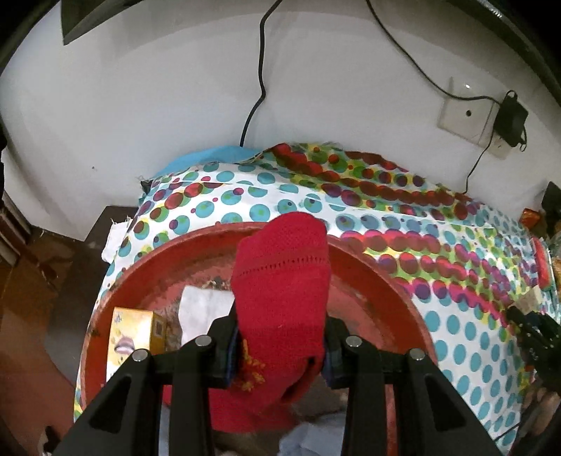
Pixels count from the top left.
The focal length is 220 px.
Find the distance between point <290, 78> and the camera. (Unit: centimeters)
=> Point <290, 78> sits about 21.9 cm away.
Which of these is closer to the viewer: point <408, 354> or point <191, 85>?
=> Point <408, 354> is closest.
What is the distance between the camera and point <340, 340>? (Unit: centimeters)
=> 7.7 cm or so.
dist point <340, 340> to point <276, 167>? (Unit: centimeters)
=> Somewhere around 27.5 cm.
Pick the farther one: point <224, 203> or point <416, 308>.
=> Point <224, 203> is further.
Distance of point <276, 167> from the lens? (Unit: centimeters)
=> 30.6 cm from the camera.
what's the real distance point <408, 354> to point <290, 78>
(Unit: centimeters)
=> It's about 30.0 cm.
